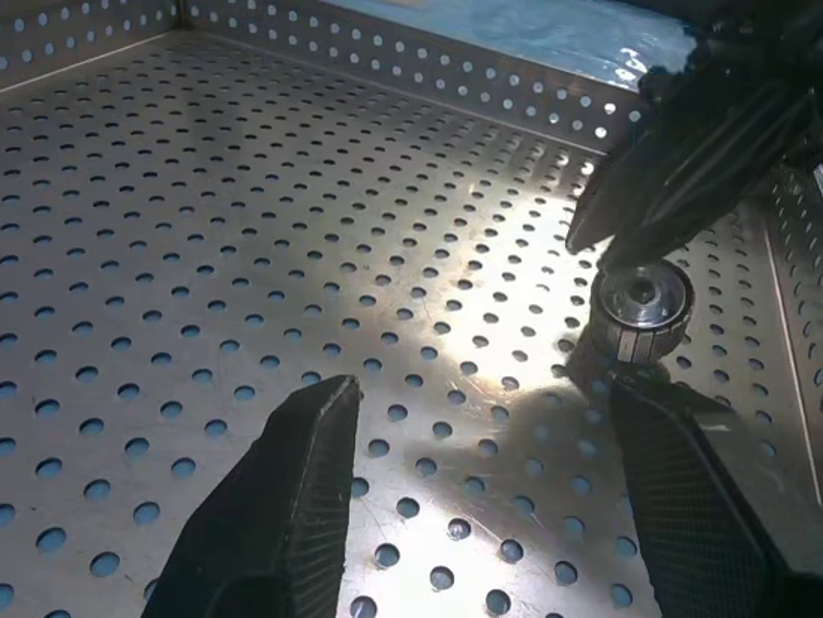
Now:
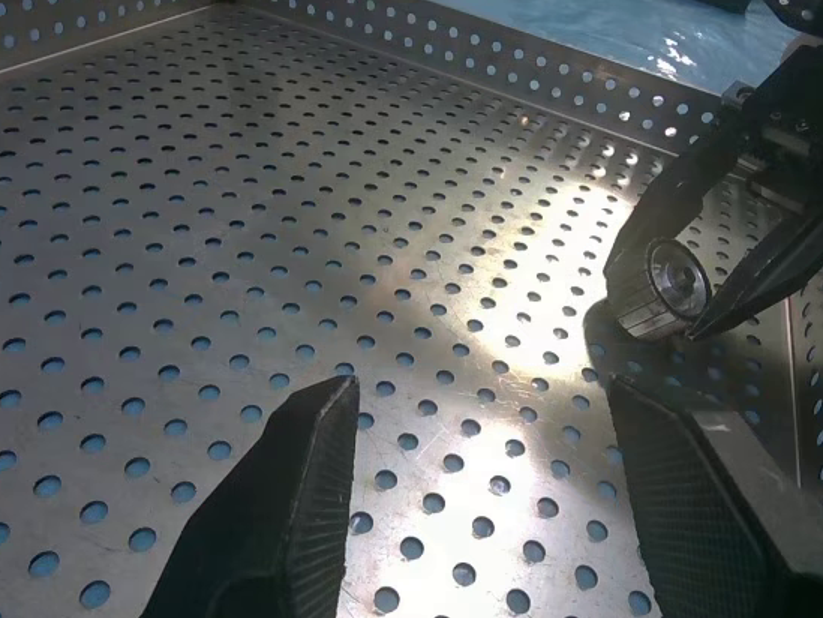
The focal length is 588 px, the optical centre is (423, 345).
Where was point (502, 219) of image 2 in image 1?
[488, 248]
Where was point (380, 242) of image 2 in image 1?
[361, 280]
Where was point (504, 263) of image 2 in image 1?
[493, 295]
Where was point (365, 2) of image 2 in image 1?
[328, 25]
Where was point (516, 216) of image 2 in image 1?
[501, 244]
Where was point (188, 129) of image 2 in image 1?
[148, 167]
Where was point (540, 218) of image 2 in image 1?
[526, 244]
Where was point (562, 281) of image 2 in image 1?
[556, 311]
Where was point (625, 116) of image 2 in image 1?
[602, 132]
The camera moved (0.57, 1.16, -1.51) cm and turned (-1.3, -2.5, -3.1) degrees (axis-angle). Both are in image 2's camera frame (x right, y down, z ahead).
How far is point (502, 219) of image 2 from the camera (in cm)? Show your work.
Match in image 1: (488, 248)
Lens distortion: small
Corrected for the turn = (488, 248) rotated by (1.3, 2.5, 3.1) degrees = (520, 238)
Shift in y = 238 - 219 = 19 px
Pixels from centre = 238 - 345 = -107 px
Depth = (focal length × move down - pixels from centre × move ahead) / shift = (588 × 1.16 - (-107) × (-1.51)) / 19 = (682.08 - 161.57) / 19 = 520.51 / 19 = 27.4 cm
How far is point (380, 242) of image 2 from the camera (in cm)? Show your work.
Match in image 1: (361, 280)
Lens distortion: small
Corrected for the turn = (361, 280) rotated by (1.3, 2.5, 3.1) degrees = (391, 264)
Shift in y = 264 - 242 = 22 px
Pixels from centre = 264 - 345 = -81 px
Depth = (focal length × move down - pixels from centre × move ahead) / shift = (588 × 1.16 - (-81) × (-1.51)) / 22 = (682.08 - 122.31) / 22 = 559.77 / 22 = 25.4 cm
